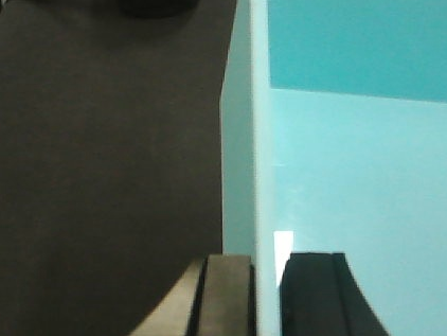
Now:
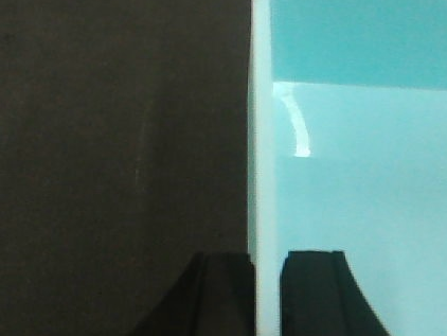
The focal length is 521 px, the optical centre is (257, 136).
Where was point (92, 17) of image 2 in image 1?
[99, 163]
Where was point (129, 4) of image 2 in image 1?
[125, 156]
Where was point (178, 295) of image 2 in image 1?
on the gripper
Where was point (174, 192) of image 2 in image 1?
[153, 288]
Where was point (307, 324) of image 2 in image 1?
on the gripper
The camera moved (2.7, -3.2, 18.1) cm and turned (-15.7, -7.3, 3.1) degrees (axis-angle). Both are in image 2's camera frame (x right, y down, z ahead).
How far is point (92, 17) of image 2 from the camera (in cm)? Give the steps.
In image 1: (99, 163)
Lens distortion: small
Corrected for the turn = (99, 163) rotated by (15.7, 7.3, -3.1) degrees = (165, 26)
Shift in x = 165 − 92 = 73 px
Pixels from centre = 165 − 257 = -92 px
Depth = (focal length × move right − pixels from centre × move ahead) ÷ shift = (521 × 2.7 − (-92) × 18.1) ÷ 73 = (1406.7 − (-1665.2)) ÷ 73 = 3071.9 ÷ 73 = 42.1 cm
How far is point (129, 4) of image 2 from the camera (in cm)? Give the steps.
In image 1: (125, 156)
Lens distortion: small
Corrected for the turn = (125, 156) rotated by (15.7, 7.3, -3.1) degrees = (189, 17)
Shift in x = 189 − 129 = 60 px
Pixels from centre = 189 − 257 = -68 px
Depth = (focal length × move right − pixels from centre × move ahead) ÷ shift = (521 × 2.7 − (-68) × 18.1) ÷ 60 = (1406.7 − (-1230.8)) ÷ 60 = 2637.5 ÷ 60 = 44.0 cm
